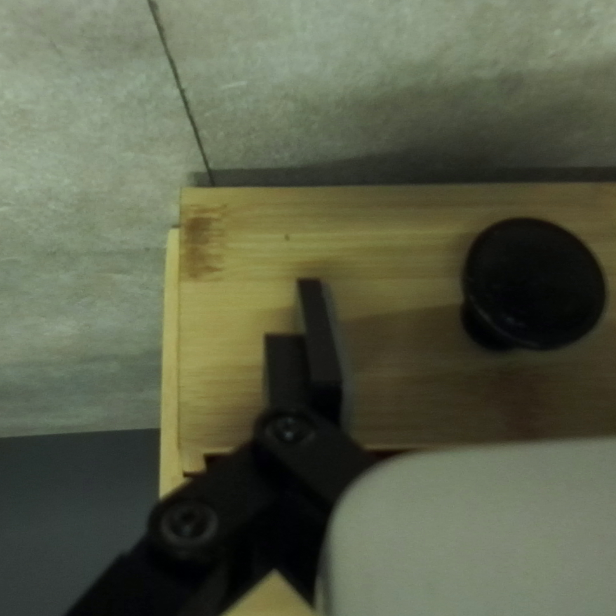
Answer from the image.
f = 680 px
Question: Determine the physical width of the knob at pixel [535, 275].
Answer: 34 mm

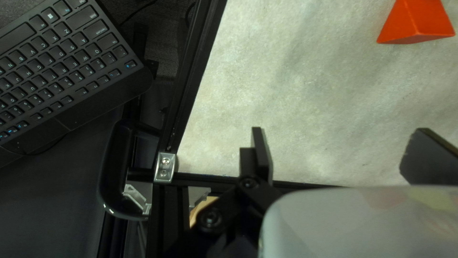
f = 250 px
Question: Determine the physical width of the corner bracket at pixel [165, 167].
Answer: 20 mm

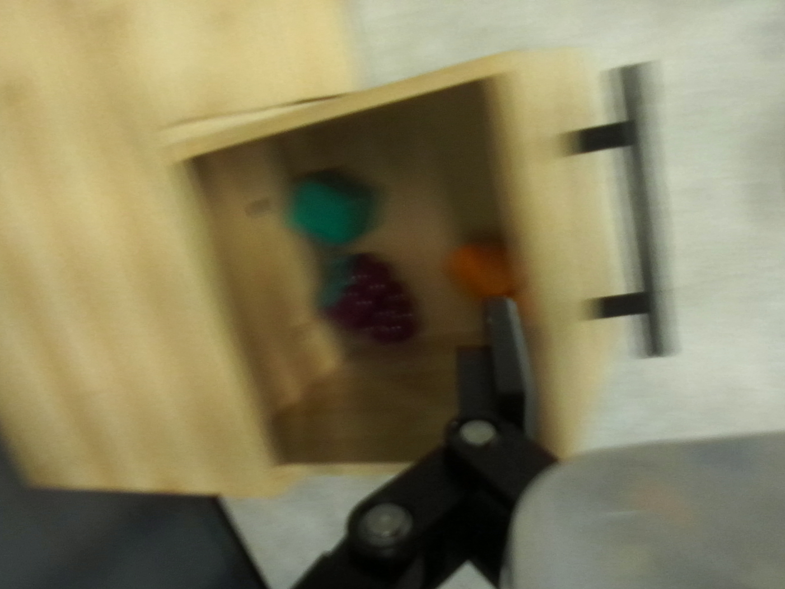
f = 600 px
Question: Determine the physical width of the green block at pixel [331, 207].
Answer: 49 mm

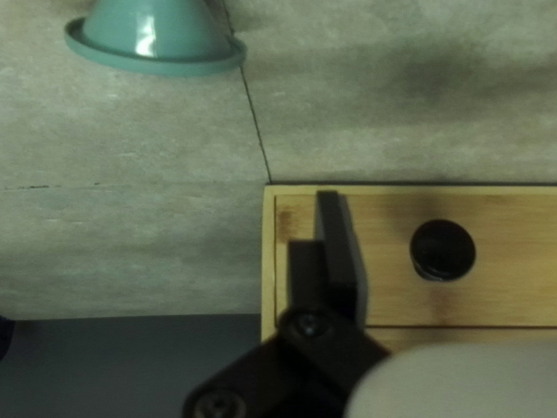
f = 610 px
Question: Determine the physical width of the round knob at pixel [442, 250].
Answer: 31 mm

